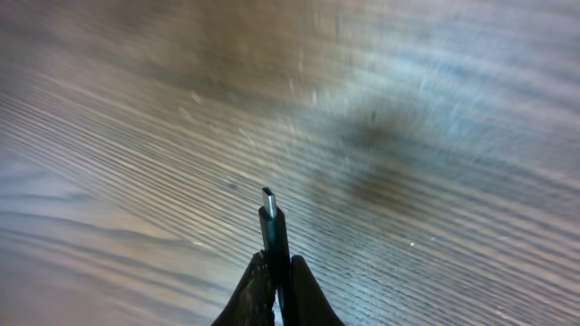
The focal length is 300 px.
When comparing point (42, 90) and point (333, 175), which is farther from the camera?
point (42, 90)

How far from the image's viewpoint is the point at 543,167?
0.374ft

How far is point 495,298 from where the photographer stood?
12.2 centimetres

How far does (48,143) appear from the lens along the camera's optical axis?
19.1 centimetres

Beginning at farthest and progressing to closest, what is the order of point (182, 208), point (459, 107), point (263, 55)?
point (182, 208) > point (263, 55) > point (459, 107)

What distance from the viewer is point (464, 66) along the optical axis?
0.391 feet

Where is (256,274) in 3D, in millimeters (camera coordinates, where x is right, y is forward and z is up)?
(-8, 75, -29)

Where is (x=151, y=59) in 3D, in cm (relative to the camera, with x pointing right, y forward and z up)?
(-7.5, 16.2, 5.7)

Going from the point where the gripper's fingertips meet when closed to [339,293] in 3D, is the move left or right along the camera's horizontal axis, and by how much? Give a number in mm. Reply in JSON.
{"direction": "right", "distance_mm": 25}

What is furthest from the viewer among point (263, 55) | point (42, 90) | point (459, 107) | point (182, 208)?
point (42, 90)

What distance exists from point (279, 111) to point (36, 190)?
0.181 meters

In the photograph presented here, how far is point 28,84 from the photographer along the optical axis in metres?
0.192

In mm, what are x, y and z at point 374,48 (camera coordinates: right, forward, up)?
(38, 128, 50)

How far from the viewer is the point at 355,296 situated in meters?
0.139

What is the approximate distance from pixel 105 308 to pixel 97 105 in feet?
0.425

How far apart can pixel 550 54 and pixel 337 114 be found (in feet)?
0.272

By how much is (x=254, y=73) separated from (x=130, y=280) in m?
0.145

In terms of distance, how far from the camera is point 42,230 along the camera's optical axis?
0.200m

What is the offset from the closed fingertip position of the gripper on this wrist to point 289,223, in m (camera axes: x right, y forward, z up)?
(0.001, 0.051, 0.004)

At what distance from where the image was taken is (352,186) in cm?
13.5

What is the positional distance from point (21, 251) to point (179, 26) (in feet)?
0.647

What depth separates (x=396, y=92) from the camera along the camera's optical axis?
5.01 inches

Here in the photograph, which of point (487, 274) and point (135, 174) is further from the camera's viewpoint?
point (135, 174)

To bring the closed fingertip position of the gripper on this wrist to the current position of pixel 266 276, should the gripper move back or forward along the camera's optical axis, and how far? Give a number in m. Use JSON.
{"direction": "back", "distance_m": 0.020}

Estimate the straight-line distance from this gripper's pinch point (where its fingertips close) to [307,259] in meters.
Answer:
0.053

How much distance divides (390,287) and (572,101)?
0.339 ft
